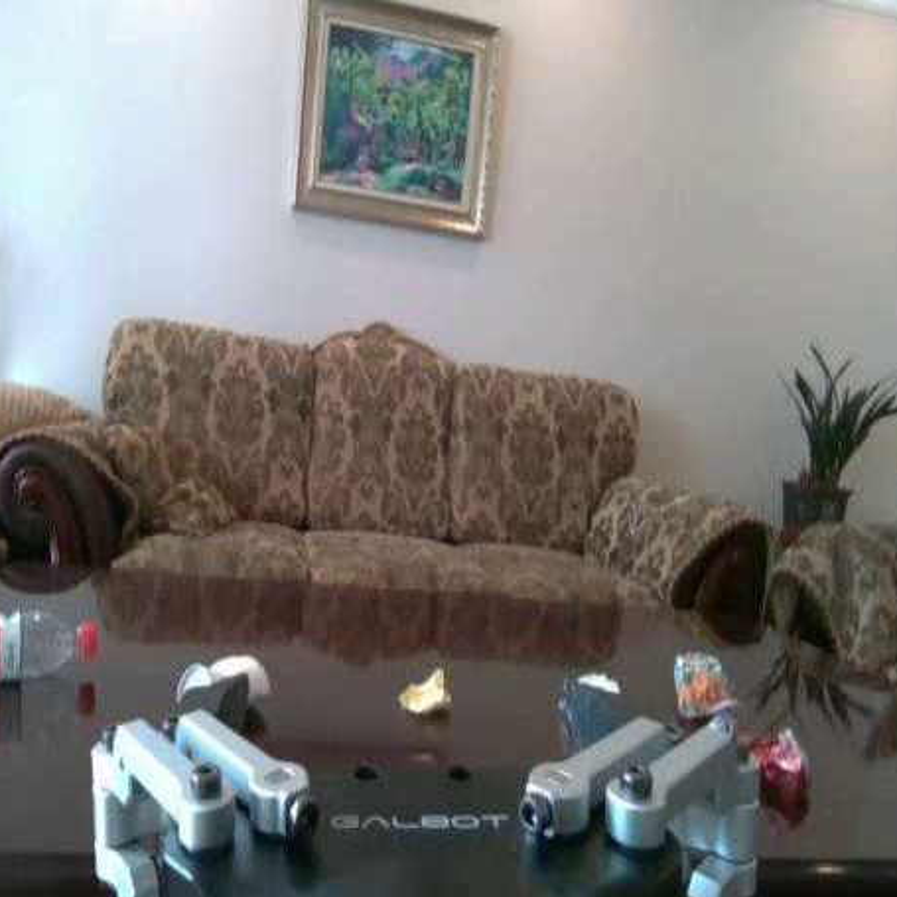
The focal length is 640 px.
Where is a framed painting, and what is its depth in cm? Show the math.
Position in the image: (395, 146)
Edges: (303, 111), (494, 123)
Apparent span = sqrt((494 - 303)^2 + (123 - 111)^2) = 191 px
Real span: about 78.7 cm
Distance = focal length * real span / apparent span = 640 * 78.7 / 191 = 263.7 cm
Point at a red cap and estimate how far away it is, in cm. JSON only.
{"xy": [89, 631], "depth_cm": 84.4}
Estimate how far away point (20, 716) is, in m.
0.721
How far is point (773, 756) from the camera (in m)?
0.770
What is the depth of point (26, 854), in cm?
53.1
